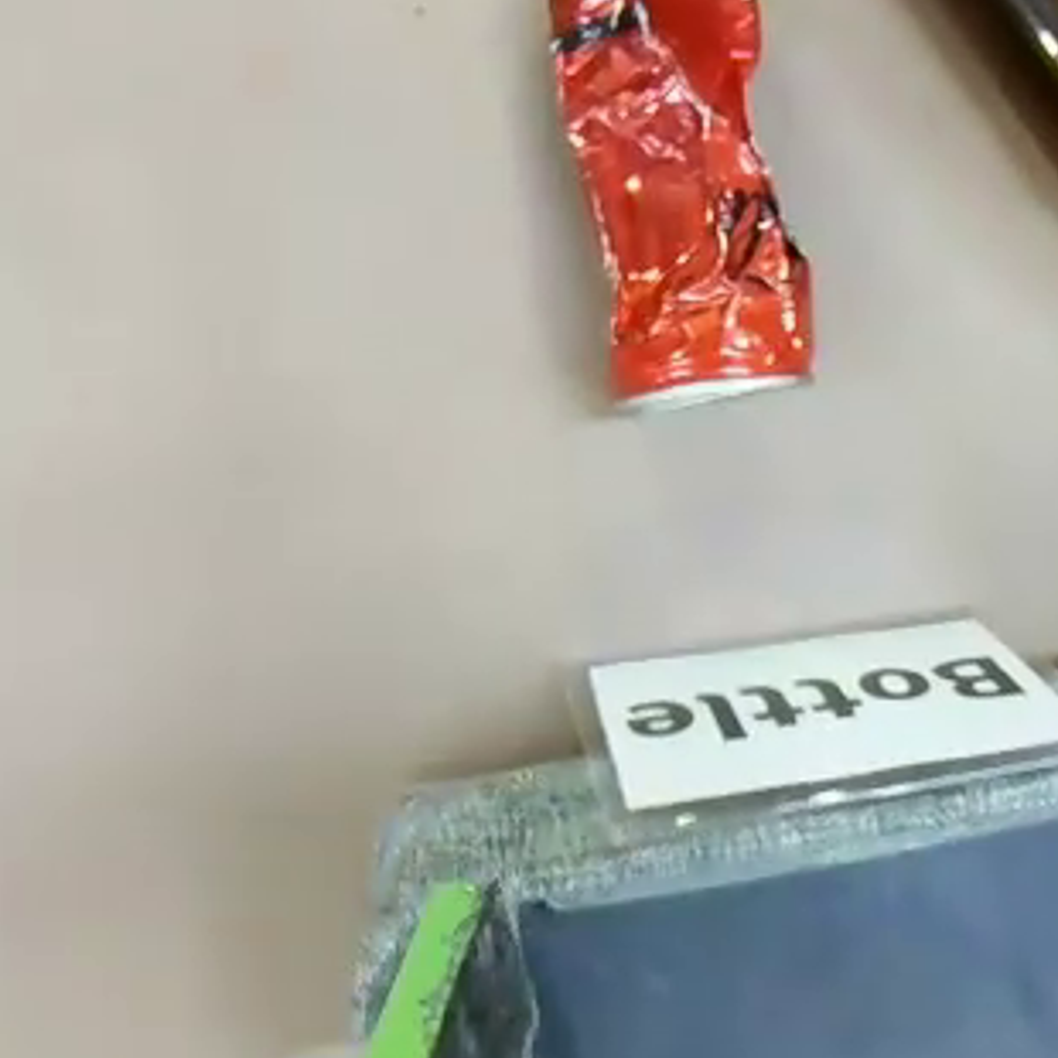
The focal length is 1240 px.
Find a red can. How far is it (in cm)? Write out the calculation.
Pixel: (684, 165)
Opposite edges: (576, 175), (751, 143)
Span in pixels = √((751 - 576)² + (175 - 143)²) = 178 px
Real span ≈ 4.3 cm
Distance from the camera = focal length × real span / span in pixels = 1240 × 4.3 / 178 = 30.0 cm
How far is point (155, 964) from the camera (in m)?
0.31
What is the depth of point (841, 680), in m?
0.32
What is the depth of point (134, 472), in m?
0.31
